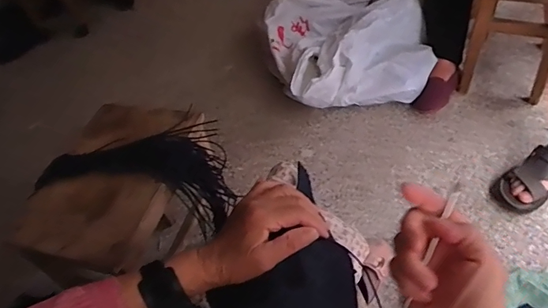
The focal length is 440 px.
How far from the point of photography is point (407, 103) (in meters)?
1.319

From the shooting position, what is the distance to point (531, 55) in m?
1.395

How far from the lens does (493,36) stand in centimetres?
150.0

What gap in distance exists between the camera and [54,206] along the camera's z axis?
2.336 ft

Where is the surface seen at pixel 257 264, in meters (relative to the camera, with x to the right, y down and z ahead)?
(-0.016, 0.106, 0.426)

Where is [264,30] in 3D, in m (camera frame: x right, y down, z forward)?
(-0.028, -0.387, 1.383)

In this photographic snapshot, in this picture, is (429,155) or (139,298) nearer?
(139,298)

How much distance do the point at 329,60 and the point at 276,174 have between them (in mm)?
749

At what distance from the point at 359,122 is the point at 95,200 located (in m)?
0.826

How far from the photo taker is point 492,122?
4.085 feet

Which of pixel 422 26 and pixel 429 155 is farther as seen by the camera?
pixel 422 26

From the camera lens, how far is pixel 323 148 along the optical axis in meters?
1.270

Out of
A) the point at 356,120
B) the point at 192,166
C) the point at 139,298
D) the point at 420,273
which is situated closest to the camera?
the point at 420,273

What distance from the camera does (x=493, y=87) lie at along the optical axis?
1323 mm

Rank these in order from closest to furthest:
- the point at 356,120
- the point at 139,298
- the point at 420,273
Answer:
the point at 420,273 → the point at 139,298 → the point at 356,120

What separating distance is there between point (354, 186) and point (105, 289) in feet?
2.762

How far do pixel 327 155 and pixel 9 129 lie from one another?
1120 millimetres

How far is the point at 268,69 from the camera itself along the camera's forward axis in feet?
4.731

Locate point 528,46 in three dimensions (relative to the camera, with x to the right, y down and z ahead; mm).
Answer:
(825, -346, 1430)

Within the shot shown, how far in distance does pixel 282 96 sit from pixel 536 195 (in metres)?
0.754

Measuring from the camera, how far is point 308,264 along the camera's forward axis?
0.440 m

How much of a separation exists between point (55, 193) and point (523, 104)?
4.003 feet

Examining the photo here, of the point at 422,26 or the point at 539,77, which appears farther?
the point at 422,26
